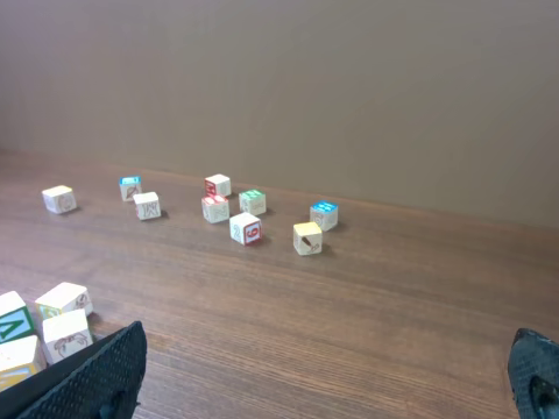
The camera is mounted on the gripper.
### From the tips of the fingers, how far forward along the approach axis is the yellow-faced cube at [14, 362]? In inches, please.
The yellow-faced cube at [14, 362]: 5.2 inches.

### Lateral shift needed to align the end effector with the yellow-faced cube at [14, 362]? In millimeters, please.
I'd say 234 millimeters to the left.

